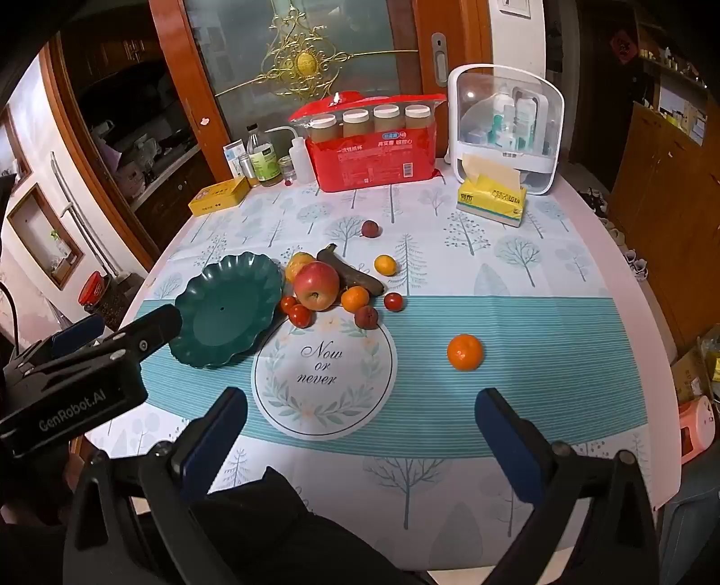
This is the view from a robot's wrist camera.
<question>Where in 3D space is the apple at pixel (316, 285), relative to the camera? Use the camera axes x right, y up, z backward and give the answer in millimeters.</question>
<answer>(-62, 34, -374)</answer>
